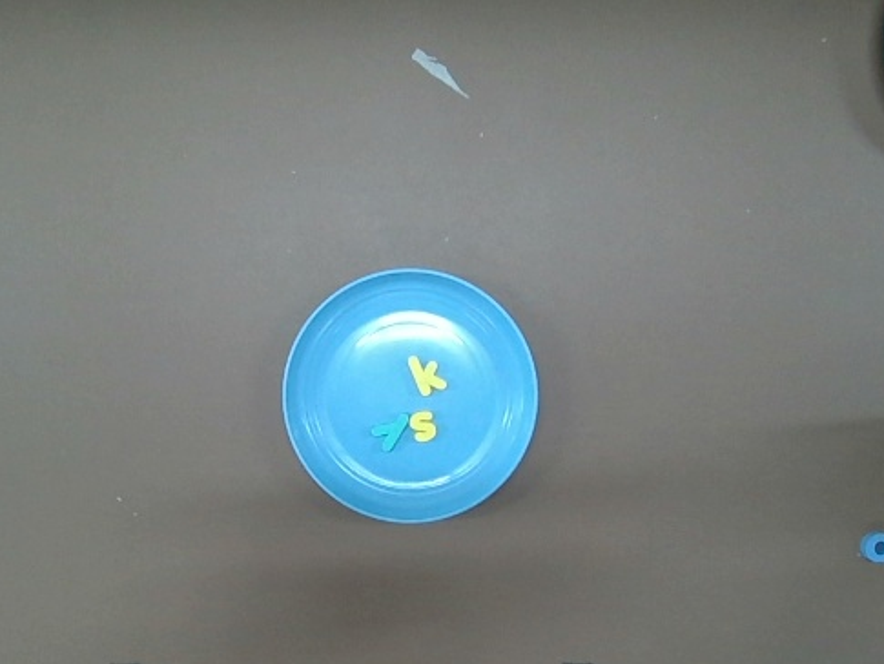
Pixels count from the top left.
<question>I'd like to know the width of the blue plate located at column 412, row 387. (in m) Number only.</question>
<answer>0.195</answer>
<question>The blue plate located at column 412, row 387 to the small pale scrap located at column 432, row 66, how far? (in m) Number only.</question>
<answer>0.251</answer>
<question>From this vantage point, how far off is the blue plate located at column 412, row 387? (in m) Number only.</question>
<answer>0.563</answer>
